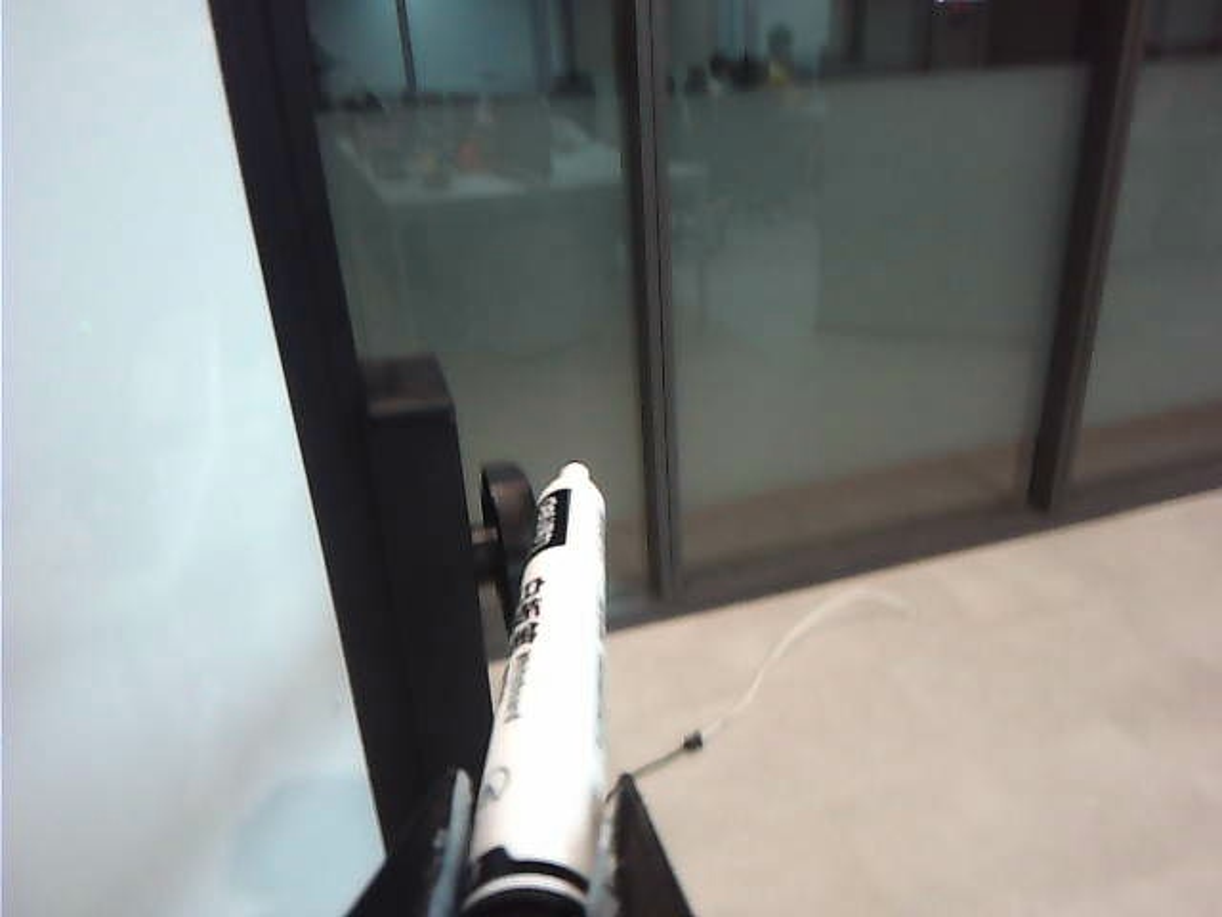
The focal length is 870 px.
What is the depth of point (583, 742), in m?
0.110
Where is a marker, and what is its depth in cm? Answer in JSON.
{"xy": [545, 772], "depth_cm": 10.3}
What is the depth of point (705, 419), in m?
1.802
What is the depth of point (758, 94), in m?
1.542
